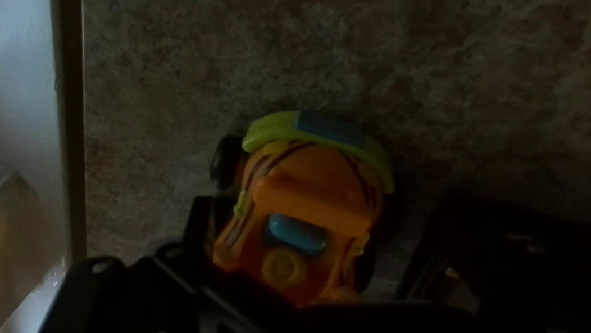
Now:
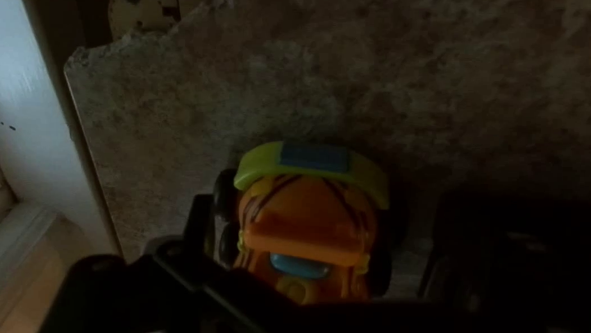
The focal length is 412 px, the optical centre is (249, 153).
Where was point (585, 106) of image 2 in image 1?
[585, 121]
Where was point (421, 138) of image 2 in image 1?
[429, 131]
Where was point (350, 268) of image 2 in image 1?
[349, 245]
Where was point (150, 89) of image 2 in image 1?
[171, 34]
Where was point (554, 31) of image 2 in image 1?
[574, 41]
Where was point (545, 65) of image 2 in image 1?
[559, 74]
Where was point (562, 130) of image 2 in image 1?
[559, 142]
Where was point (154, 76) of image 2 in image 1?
[179, 20]
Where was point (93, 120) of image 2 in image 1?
[98, 58]
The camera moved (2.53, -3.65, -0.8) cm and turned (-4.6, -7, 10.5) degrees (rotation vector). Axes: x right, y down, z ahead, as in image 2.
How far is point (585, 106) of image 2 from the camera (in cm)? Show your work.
Match in image 1: (585, 121)
Lens distortion: small
With the camera's turn undone = (585, 121) rotated by (4.6, 7, -10.5) degrees = (668, 7)
Shift in y = 7 − 106 = -99 px
Pixels from centre = 7 − 153 = -146 px
Depth = (focal length × move down − pixels from centre × move ahead) / shift = (412 × (-3.65) − (-146) × (-0.8)) / (-99) = (-1503.8 − 116.8) / (-99) = -1620.6 / (-99) = 16.4 cm
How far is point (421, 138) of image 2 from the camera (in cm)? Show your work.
Match in image 1: (429, 131)
Lens distortion: small
With the camera's turn undone = (429, 131) rotated by (4.6, 7, -10.5) degrees = (484, 55)
Shift in y = 55 − 138 = -83 px
Pixels from centre = 55 − 153 = -98 px
Depth = (focal length × move down − pixels from centre × move ahead) / shift = (412 × (-3.65) − (-98) × (-0.8)) / (-83) = (-1503.8 − 78.4) / (-83) = -1582.2 / (-83) = 19.1 cm
